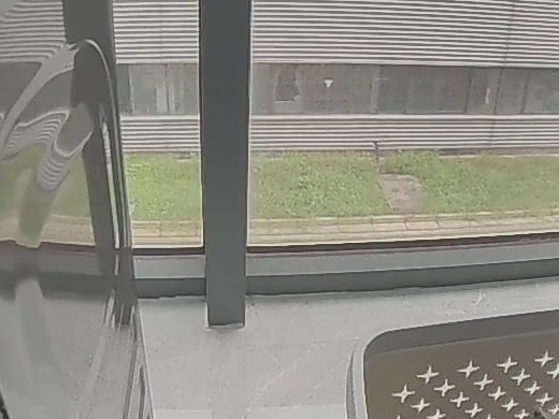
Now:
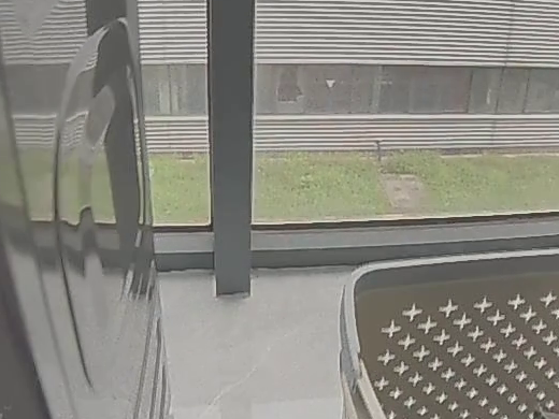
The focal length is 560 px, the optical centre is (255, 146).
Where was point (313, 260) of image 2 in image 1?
[313, 286]
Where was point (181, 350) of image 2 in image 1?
[170, 388]
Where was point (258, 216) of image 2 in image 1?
[254, 228]
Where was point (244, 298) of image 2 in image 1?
[239, 328]
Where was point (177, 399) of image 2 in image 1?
out of view
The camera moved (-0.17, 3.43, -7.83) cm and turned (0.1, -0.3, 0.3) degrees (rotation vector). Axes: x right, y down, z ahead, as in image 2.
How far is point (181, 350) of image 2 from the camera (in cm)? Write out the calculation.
Same point in image 1: (170, 388)
Lens distortion: too large to triangulate
Depth ≈ 88.1 cm
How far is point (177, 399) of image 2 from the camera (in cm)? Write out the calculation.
Same point in image 1: out of view, so can't triangulate
Depth ≈ 78.9 cm
